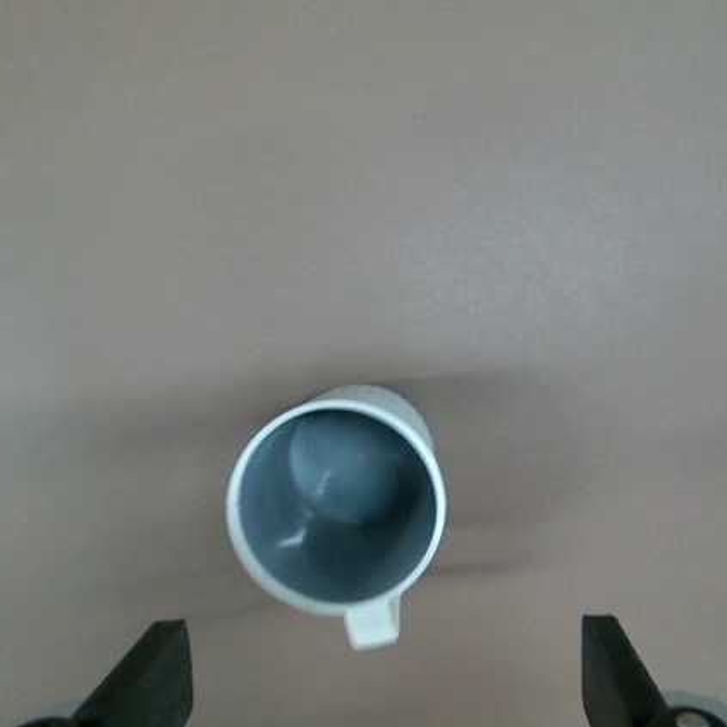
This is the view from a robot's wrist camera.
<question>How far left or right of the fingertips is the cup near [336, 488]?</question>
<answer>Left: 3.6 cm</answer>
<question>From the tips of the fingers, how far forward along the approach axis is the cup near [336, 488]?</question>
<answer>17.9 cm</answer>
